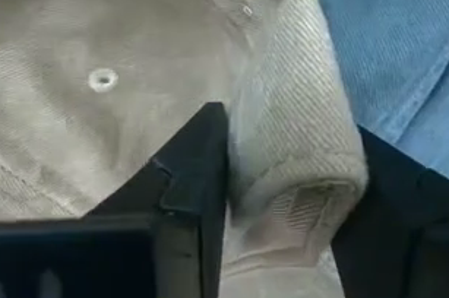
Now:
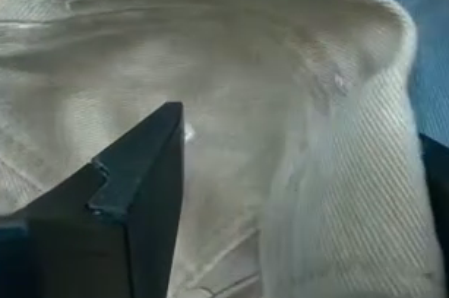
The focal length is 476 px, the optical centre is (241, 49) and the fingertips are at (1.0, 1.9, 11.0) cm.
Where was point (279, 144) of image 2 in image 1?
[204, 81]
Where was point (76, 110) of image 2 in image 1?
out of view
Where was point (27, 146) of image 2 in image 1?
out of view
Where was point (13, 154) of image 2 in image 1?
out of view
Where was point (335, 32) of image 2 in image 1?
out of view
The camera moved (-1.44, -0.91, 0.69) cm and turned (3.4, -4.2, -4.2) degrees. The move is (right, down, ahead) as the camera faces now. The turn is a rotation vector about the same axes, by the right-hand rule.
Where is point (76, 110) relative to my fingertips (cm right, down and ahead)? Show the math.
Match in image 1: out of view, so can't triangulate
Estimated depth: about 12.3 cm
Right of the camera = (x - centre x) * depth / focal length = (76 - 241) * 12.3 / 476 = -4.3 cm
Down from the camera = (y - centre y) * depth / focal length = (110 - 49) * 12.3 / 476 = 1.6 cm
From the fingertips = (right, down, depth) - fingertips = (-4.3, 1.6, 12.3) - (1.0, 1.9, 11.0) = (-5.3, -0.3, 1.3) cm
If I closed now, would that point be between the fingertips? no
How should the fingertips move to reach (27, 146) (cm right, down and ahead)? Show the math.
Match in image 1: out of view, so can't triangulate
Estimated depth: about 11.9 cm
Right of the camera = (x - centre x) * depth / focal length = (27 - 241) * 11.9 / 476 = -5.3 cm
Down from the camera = (y - centre y) * depth / focal length = (146 - 49) * 11.9 / 476 = 2.4 cm
From the fingertips = (right, down, depth) - fingertips = (-5.3, 2.4, 11.9) - (1.0, 1.9, 11.0) = (-6.3, 0.5, 0.9) cm
If I closed now, would that point be between the fingertips? no
